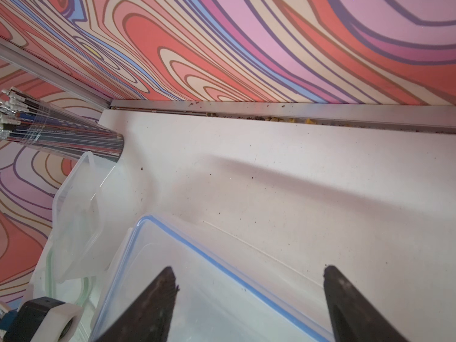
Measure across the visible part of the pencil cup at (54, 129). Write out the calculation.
True size ≈ 8.2 cm
Opposite edges: (49, 152), (60, 108)
Apparent size = √((60 − 49)² + (152 − 108)²) = 45 px
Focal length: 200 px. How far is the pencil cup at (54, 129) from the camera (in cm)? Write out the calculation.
Depth = focal length × true size / apparent size = 200 × 8.2 / 45 = 36.4 cm
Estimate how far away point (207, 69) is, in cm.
30.5
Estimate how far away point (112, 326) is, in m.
0.064
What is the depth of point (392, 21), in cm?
16.0
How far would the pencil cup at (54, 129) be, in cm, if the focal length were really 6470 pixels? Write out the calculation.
Depth = focal length × true size / apparent size = 6470 × 8.2 / 45 = 1179.0 cm
